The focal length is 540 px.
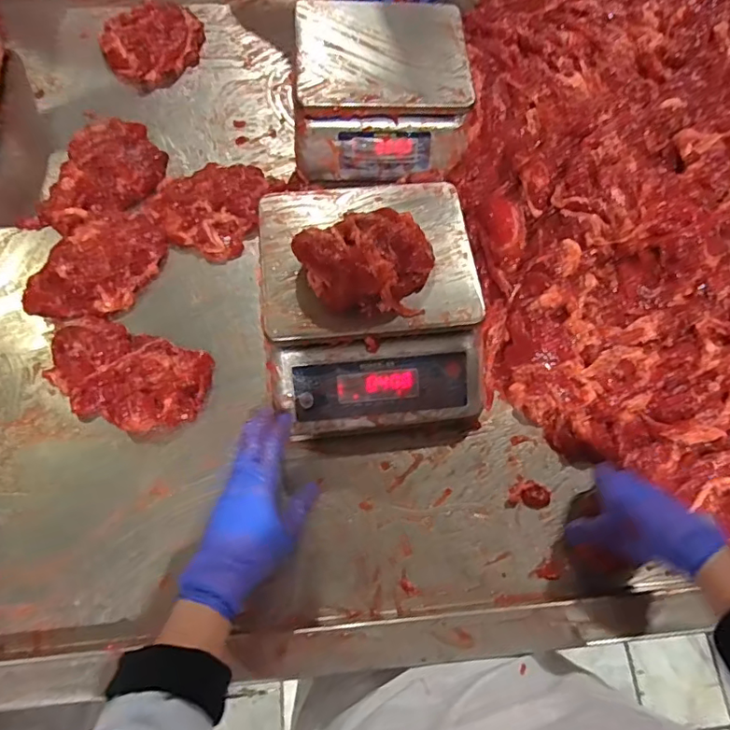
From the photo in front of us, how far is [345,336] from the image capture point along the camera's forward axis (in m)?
0.53

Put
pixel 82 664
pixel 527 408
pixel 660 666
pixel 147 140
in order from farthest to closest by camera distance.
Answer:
pixel 660 666, pixel 147 140, pixel 527 408, pixel 82 664

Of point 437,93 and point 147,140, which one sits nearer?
point 437,93

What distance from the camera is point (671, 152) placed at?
66.7 centimetres

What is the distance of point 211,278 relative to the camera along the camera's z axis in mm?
693

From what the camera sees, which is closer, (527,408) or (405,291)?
(405,291)

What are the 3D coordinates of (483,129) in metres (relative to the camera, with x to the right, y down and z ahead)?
(0.160, -0.317, 0.727)

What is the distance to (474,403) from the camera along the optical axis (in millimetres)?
582

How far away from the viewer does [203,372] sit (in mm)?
613

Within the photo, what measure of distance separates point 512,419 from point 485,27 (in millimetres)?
627

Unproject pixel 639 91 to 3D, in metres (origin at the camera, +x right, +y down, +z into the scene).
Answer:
(0.369, -0.366, 0.719)

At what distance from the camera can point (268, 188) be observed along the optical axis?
0.73 meters

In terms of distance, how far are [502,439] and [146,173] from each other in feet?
1.91

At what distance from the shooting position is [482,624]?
48.6cm

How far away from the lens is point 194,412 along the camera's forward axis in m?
0.60

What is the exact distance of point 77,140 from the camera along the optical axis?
2.477ft

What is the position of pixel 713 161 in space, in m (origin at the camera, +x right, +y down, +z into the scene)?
(0.419, -0.244, 0.640)

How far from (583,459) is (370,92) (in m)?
0.50

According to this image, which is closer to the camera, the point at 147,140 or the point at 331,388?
the point at 331,388

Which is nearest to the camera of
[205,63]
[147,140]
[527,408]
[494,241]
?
[527,408]

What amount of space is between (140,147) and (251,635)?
24.90 inches

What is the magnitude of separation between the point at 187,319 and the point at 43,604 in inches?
13.08

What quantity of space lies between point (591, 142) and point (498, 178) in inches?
5.07
